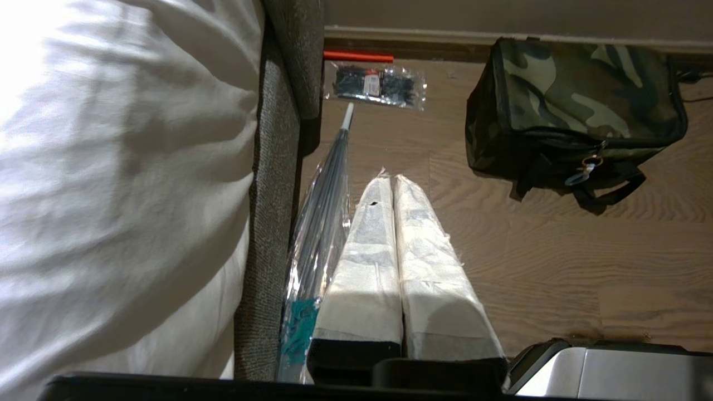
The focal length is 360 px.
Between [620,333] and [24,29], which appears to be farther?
[620,333]

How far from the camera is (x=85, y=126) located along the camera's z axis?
0.543 feet

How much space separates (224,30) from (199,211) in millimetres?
150

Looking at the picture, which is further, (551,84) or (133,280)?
(551,84)

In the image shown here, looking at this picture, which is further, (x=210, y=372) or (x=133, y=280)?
(x=210, y=372)

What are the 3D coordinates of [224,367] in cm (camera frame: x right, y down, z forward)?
(-11.5, 13.9, 31.0)

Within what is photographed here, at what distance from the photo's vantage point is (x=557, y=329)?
654 mm

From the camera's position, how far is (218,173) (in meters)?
0.300

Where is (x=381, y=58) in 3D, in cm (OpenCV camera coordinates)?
(5.6, -34.0, 82.4)

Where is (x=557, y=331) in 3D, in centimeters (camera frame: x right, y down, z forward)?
(36.5, 22.6, 65.3)

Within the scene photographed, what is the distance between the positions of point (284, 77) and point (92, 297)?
0.406 metres

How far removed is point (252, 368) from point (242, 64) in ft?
1.048

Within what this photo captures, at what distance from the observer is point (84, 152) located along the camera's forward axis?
16.3 centimetres

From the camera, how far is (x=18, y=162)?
0.144 meters

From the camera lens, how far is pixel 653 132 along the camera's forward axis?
1.961 ft

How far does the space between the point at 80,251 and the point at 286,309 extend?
1.486 feet

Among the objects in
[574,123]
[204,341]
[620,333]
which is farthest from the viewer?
[620,333]

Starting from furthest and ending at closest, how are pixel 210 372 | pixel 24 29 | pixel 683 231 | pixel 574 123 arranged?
pixel 683 231 → pixel 574 123 → pixel 210 372 → pixel 24 29

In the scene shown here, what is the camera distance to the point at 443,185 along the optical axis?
2.433ft

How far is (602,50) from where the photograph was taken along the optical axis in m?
0.630

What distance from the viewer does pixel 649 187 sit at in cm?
74.0

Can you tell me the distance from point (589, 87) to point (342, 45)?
498 mm

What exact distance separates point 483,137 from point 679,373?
0.440m
